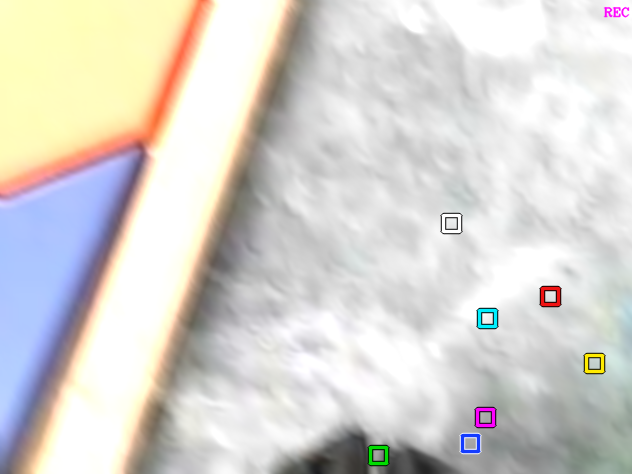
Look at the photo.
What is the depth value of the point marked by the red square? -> About 6.3 inches
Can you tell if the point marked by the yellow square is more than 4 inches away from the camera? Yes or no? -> Yes
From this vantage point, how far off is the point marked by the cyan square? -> About 6.3 inches
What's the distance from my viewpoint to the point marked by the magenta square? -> About 6.2 inches
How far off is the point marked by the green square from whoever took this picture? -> About 6.1 inches
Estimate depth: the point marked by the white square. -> About 6.4 inches
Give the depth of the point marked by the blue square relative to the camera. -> About 6.2 inches
